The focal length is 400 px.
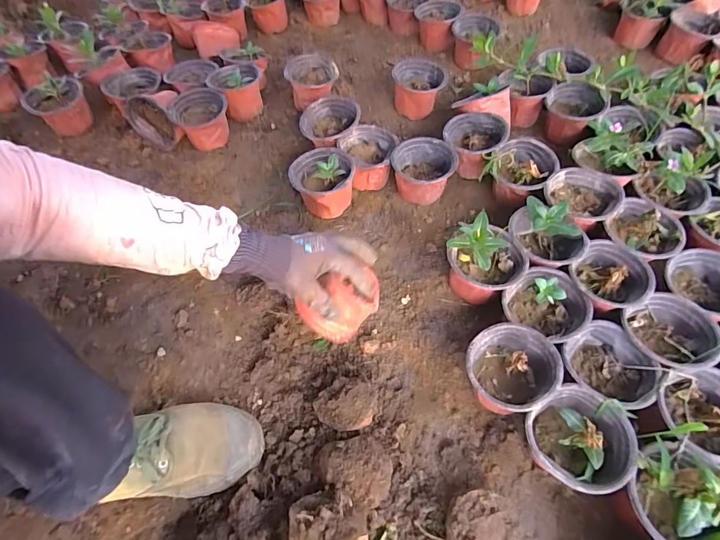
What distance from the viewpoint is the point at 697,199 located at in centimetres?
57.4

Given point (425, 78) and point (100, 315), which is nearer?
point (100, 315)

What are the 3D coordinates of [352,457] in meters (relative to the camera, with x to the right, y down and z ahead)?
(-0.007, 0.194, 0.416)

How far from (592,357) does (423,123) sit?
551 mm

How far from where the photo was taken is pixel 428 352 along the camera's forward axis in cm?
52.0

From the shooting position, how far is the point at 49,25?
858 millimetres

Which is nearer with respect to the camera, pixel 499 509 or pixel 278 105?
pixel 499 509

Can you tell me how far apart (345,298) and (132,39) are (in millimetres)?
780

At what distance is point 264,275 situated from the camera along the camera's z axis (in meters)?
0.420

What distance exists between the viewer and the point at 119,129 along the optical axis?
81.7cm

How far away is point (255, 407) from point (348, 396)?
0.125 m

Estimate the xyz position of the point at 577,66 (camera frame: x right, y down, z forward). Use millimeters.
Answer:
(409, -383, 760)

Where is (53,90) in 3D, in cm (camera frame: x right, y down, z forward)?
(-56.5, -33.1, 74.3)

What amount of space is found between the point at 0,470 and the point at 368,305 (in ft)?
1.099

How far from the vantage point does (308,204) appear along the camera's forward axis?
62.4 centimetres

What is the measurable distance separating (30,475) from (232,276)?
36.6 cm

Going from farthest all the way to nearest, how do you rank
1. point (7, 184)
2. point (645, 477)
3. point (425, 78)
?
1. point (425, 78)
2. point (645, 477)
3. point (7, 184)

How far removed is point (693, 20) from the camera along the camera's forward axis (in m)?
0.820

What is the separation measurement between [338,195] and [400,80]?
29.5 centimetres

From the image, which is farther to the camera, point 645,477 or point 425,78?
point 425,78

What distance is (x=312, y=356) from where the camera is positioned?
20.42 inches

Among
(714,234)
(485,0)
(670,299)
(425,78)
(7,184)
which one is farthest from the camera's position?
(485,0)

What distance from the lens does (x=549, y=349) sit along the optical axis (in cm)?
45.3
